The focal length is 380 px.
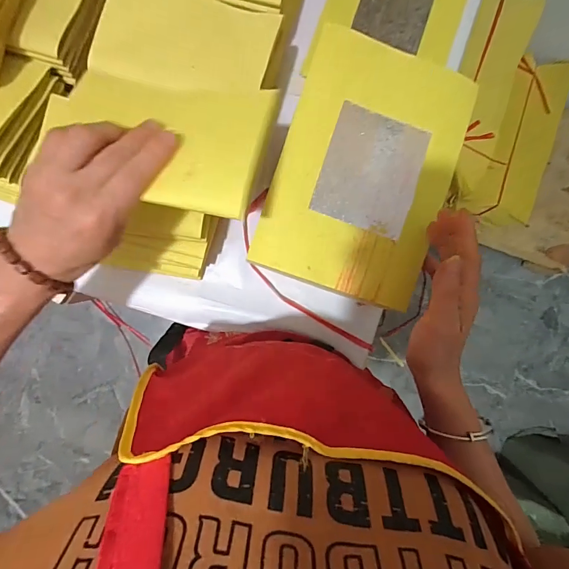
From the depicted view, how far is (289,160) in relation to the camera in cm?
34.3

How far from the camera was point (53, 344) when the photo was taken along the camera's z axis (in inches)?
50.87

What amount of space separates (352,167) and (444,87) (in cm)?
11.9

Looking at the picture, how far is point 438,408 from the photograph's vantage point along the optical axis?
311 millimetres

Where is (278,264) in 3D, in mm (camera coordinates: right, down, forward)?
(-5, -18, 344)

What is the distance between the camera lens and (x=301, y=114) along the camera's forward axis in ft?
1.131

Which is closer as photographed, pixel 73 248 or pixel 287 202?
pixel 73 248

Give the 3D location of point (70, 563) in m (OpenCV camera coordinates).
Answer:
(-0.085, 0.110, 0.150)

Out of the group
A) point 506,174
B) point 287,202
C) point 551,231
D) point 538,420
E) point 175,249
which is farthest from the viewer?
point 538,420

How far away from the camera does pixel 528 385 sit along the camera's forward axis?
146.5cm

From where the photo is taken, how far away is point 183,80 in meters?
0.345

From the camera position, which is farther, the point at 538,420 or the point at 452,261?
the point at 538,420

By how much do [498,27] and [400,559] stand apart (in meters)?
1.185

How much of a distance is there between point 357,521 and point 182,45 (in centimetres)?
39.6

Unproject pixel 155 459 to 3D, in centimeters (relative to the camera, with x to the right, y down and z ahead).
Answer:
(-6.2, 8.4, 18.1)

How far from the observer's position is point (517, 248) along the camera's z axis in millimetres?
1316

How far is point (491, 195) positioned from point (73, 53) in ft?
3.755

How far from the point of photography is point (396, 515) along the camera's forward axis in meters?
0.179

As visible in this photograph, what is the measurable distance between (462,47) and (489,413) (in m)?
1.364

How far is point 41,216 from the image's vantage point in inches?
9.52

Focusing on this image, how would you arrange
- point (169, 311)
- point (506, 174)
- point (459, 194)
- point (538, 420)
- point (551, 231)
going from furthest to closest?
point (538, 420)
point (551, 231)
point (506, 174)
point (459, 194)
point (169, 311)

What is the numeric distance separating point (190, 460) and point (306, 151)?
269 mm
